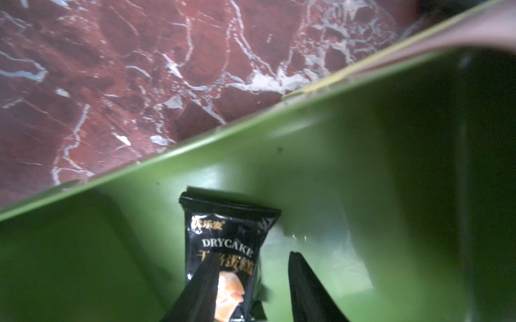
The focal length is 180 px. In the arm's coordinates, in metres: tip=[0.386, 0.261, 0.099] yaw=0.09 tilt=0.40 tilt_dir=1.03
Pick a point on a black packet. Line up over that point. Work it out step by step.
Black packet: at (229, 223)
Going straight down, the gripper lands at: (249, 246)
Error right in the image ≈ -0.012 m
Error up in the image ≈ 0.015 m
Image right, in the arm's axes = (cos(yaw), sin(yaw)) = (cos(0.09), sin(0.09)) = (0.996, 0.090)
Image up, in the arm's axes = (-sin(yaw), cos(yaw)) = (-0.090, 0.996)
Move = error right × image right + error up × image up = -0.012 × (0.996, 0.090) + 0.015 × (-0.090, 0.996) = (-0.013, 0.014) m
New position = tip + move = (0.386, 0.261) + (-0.013, 0.014) = (0.373, 0.275) m
Length of the move = √((-0.013)² + 0.014²) = 0.019 m
Lined up before moving (within 0.02 m)? 0.019 < 0.02, so yes
